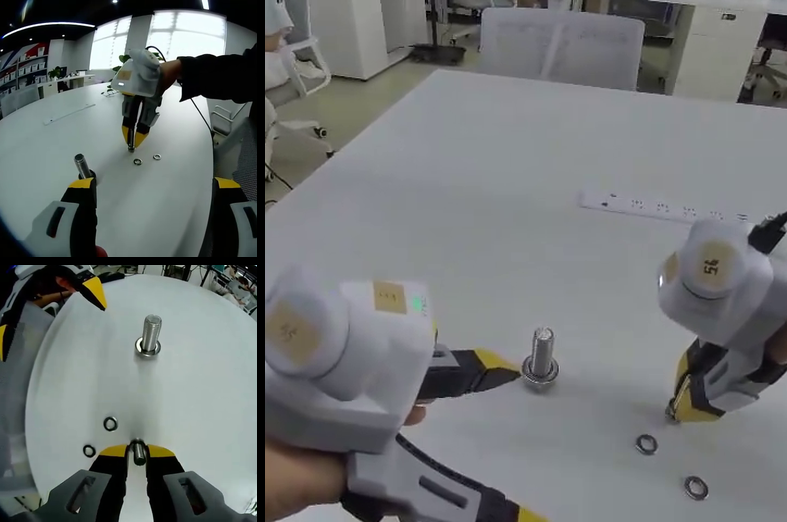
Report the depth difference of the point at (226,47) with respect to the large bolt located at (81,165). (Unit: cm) ~95.2 centimetres
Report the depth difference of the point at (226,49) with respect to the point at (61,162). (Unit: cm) ~89.9 centimetres
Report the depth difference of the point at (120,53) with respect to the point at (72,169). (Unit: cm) ~250.6 centimetres
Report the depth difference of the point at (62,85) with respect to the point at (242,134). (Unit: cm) ~278.3 centimetres
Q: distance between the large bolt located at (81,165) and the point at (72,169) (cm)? ~8.3 centimetres
